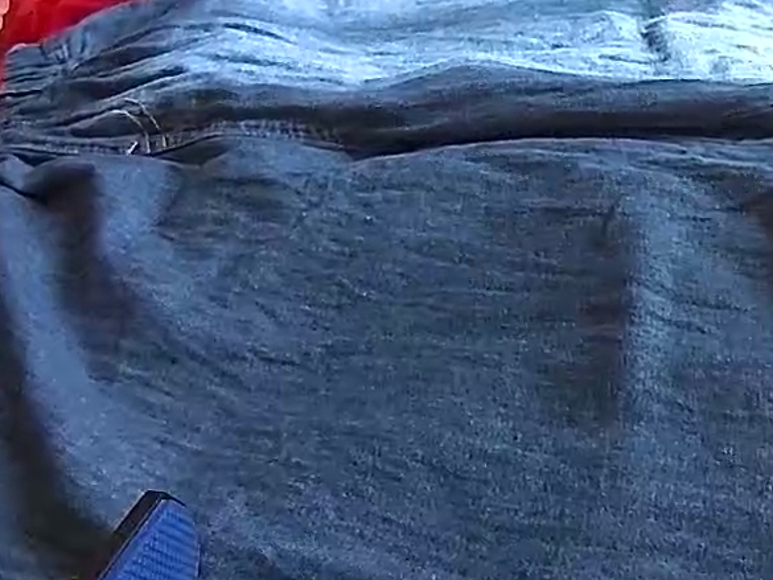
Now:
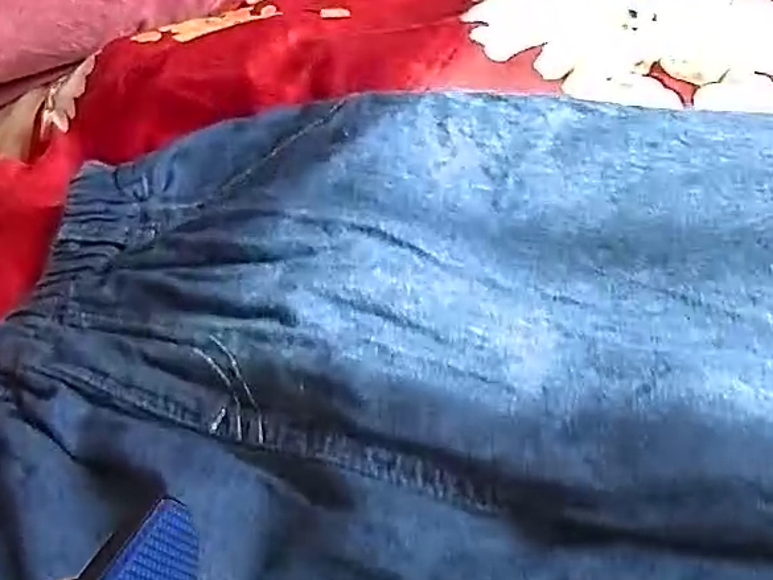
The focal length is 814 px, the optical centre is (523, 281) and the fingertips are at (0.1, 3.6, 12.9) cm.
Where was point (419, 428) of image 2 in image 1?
[278, 101]
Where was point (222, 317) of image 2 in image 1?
[133, 88]
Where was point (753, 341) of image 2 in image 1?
[520, 49]
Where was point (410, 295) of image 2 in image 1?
[269, 50]
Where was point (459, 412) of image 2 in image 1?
[305, 93]
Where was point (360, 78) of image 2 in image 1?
out of view
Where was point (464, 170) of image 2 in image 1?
out of view
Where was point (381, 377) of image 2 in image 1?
[249, 83]
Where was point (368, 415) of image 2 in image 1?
[240, 101]
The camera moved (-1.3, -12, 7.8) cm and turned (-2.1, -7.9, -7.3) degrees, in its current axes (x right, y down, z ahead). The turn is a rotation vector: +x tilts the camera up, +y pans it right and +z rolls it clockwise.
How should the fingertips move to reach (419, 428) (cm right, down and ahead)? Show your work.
Match in image 1: (278, 101)
Lens distortion: small
Without the rotation = (278, 101) rotated by (2.1, 7.9, 7.3) degrees = (420, 53)
Disparity in y = 53 - 428 = -375 px
Pixels from centre = 53 - 281 = -228 px
Depth = (focal length * move down - pixels from centre * move ahead) / disparity = (814 * (-12) - (-228) * 7.8) / (-375) = (-9768 - (-1778.4)) / (-375) = -7989.6 / (-375) = 21.3 cm
Right of the camera = (x - centre x) * depth / focal length = (419 - 523) * 21.3 / 814 = -2.7 cm
Down from the camera = (y - centre y) * depth / focal length = (428 - 281) * 21.3 / 814 = 3.8 cm
Offset = (right, down, depth) - fingertips = (-2.7, 3.8, 21.3) - (0.1, 3.6, 12.9) = (-2.8, 0.2, 8.4) cm
Would the fingertips close on that exact spot? no
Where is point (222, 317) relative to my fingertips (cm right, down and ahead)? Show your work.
Match in image 1: (133, 88)
Lens distortion: too large to triangulate
Depth: about 24.0 cm
Right of the camera: about -9.3 cm
Down from the camera: about 1.1 cm
Offset = (right, down, depth) - fingertips = (-9.3, 1.1, 24.0) - (0.1, 3.6, 12.9) = (-9.4, -2.5, 11.1) cm
Would the fingertips close on that exact spot? no
